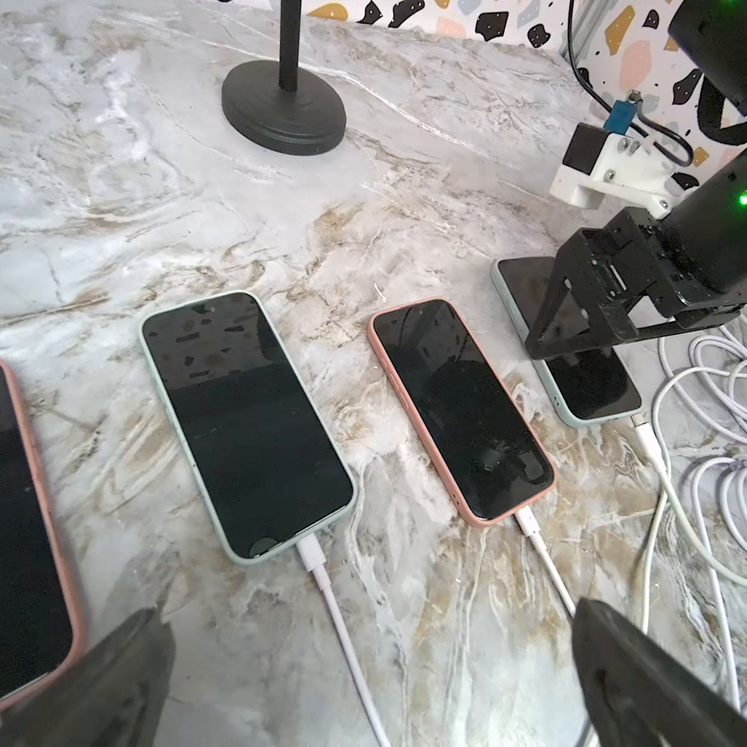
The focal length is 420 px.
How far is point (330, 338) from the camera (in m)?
0.282
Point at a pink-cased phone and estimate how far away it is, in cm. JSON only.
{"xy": [472, 520], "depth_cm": 24.1}
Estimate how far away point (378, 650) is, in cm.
20.3
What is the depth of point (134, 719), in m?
0.082
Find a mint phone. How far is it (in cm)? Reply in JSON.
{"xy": [264, 460], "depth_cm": 22.1}
